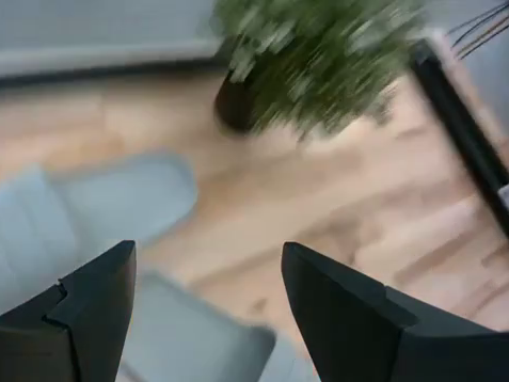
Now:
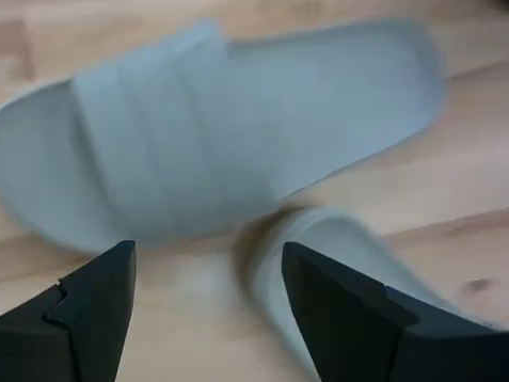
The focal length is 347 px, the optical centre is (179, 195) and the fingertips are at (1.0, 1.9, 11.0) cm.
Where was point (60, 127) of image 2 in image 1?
out of view
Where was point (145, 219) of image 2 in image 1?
[2, 291]
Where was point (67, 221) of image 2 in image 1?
out of view
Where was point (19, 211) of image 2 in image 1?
out of view
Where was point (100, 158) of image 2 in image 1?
out of view
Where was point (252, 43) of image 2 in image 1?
[74, 173]
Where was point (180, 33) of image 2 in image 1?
[22, 173]
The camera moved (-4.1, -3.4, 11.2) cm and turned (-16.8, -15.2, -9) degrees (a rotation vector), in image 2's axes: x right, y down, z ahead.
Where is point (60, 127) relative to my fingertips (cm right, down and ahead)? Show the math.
Match in image 1: out of view, so can't triangulate
Depth ≈ 18.6 cm
Right of the camera = (x - centre x) * depth / focal length = (60 - 179) * 18.6 / 347 = -6.4 cm
Down from the camera = (y - centre y) * depth / focal length = (127 - 195) * 18.6 / 347 = -3.6 cm
From the fingertips = (right, down, depth) - fingertips = (-6.4, -3.6, 18.6) - (1.0, 1.9, 11.0) = (-7.4, -5.5, 7.6) cm
Would the fingertips close on that exact spot? no
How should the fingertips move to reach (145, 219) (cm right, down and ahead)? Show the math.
Match in image 1: (2, 291)
Lens distortion: small
Corrected for the turn = (2, 291) rotated by (16.8, 15.2, 9) degrees = (106, 164)
Parallax in y = 164 - 219 = -55 px
Pixels from centre = 164 - 195 = -31 px
Depth = (focal length * move down - pixels from centre * move ahead) / parallax = (347 * (-3.4) - (-31) * 11.2) / (-55) = (-1179.8 - (-347.2)) / (-55) = -832.6 / (-55) = 15.1 cm
Right of the camera = (x - centre x) * depth / focal length = (145 - 179) * 15.1 / 347 = -1.5 cm
Down from the camera = (y - centre y) * depth / focal length = (219 - 195) * 15.1 / 347 = 1.0 cm
From the fingertips = (right, down, depth) - fingertips = (-1.5, 1.0, 15.1) - (1.0, 1.9, 11.0) = (-2.5, -0.9, 4.1) cm
Would the fingertips close on that exact spot? no
